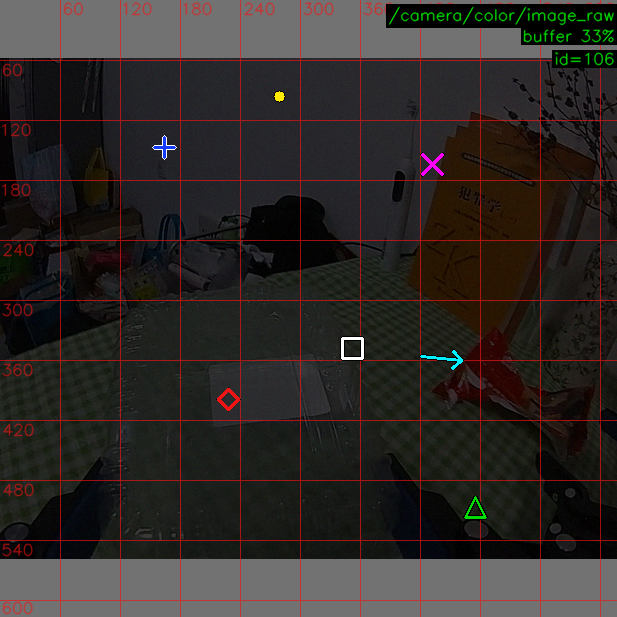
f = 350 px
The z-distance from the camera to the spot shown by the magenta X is 52.5 cm.
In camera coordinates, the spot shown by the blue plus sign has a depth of 128.4 cm.
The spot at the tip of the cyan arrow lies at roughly 33.0 cm from the camera.
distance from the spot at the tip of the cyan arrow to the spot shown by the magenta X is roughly 35.1 cm
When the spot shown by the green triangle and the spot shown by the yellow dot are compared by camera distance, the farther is the spot shown by the yellow dot.
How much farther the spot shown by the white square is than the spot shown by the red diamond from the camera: 21.2 cm.
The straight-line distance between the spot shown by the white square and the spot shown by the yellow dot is 68.8 cm.
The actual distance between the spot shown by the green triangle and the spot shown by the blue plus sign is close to 153.1 cm.
